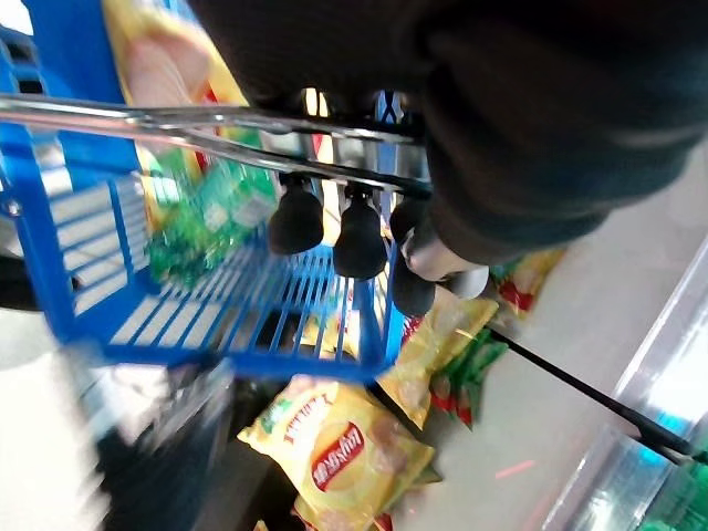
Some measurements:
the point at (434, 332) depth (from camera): 47.5 centimetres
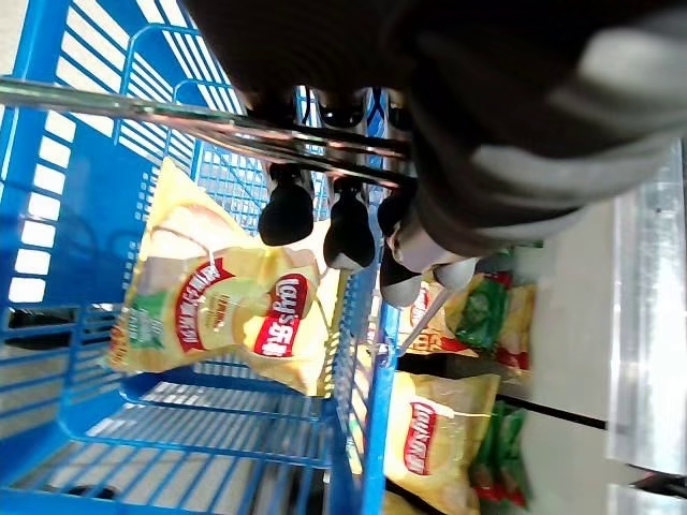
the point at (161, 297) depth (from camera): 26.9 centimetres
